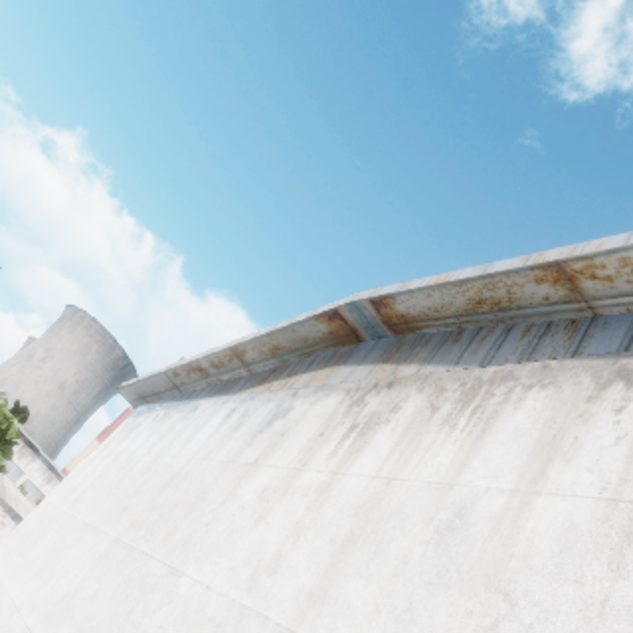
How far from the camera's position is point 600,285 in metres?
5.15

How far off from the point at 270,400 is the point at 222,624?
12.6ft

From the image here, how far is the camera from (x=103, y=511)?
9.97m

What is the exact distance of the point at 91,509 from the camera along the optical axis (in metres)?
10.5

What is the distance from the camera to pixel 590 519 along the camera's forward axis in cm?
385

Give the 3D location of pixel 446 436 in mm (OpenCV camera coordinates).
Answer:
(1051, 947, 5470)

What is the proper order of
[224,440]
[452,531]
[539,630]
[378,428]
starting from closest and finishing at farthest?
[539,630]
[452,531]
[378,428]
[224,440]

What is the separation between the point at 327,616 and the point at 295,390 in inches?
164

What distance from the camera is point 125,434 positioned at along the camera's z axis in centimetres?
1324

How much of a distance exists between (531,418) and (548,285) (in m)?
1.25

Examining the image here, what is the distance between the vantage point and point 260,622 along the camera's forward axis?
16.8 feet

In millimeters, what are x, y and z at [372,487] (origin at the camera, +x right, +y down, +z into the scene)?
(454, 1392, 5577)

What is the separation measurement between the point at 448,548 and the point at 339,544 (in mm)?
1106

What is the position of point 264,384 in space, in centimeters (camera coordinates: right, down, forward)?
(-82, 98, 981)

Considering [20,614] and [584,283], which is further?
[20,614]

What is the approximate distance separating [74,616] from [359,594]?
14.6ft

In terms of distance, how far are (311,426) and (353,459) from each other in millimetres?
1305

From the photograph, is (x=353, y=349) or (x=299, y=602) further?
(x=353, y=349)

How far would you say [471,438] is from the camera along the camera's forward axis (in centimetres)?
521

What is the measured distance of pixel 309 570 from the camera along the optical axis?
5.24 meters

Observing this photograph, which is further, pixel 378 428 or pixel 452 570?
pixel 378 428

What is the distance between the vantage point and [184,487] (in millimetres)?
8493

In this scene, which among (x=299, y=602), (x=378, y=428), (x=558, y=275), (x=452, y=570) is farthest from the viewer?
(x=378, y=428)
